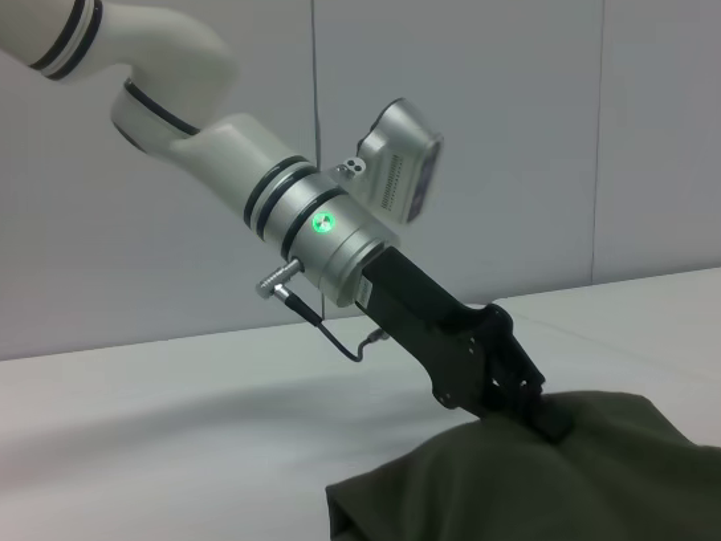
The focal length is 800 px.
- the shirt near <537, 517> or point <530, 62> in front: shirt near <537, 517>
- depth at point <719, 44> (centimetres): 109
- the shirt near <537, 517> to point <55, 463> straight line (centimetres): 32
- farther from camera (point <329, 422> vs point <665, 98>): point <665, 98>
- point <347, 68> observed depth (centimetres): 88
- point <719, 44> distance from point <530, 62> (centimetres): 30
